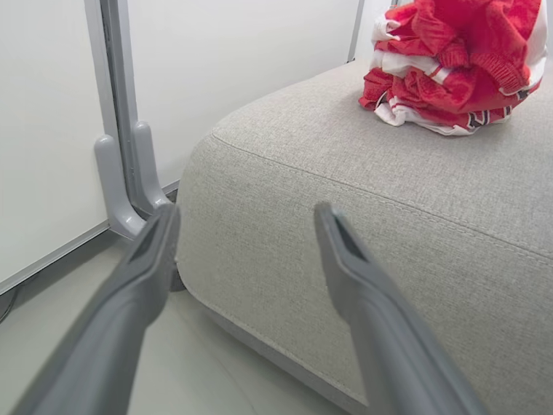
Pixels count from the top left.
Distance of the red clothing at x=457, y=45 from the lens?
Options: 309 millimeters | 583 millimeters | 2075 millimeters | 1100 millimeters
309 millimeters
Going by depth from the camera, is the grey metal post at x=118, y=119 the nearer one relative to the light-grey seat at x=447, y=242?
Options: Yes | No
No
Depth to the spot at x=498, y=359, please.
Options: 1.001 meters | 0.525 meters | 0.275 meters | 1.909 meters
0.275 meters
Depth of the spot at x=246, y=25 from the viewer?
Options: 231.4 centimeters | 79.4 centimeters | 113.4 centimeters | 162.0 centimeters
79.4 centimeters
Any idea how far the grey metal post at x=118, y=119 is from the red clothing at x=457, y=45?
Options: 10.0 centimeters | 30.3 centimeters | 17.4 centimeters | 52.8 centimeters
52.8 centimeters
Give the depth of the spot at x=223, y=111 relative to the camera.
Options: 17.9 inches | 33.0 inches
33.0 inches
